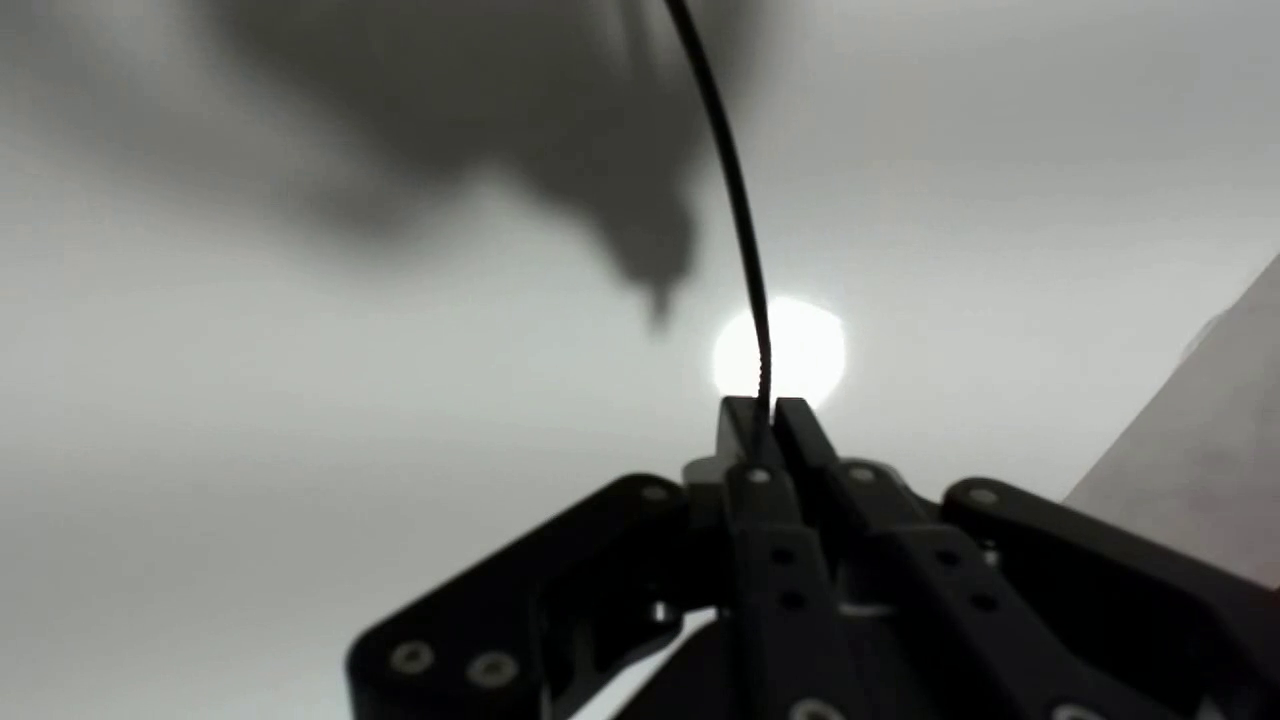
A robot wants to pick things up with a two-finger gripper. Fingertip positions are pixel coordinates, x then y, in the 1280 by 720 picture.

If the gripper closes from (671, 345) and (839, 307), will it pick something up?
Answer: Yes

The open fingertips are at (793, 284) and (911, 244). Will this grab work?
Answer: No

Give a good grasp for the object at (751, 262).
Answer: [[682, 293], [811, 317]]

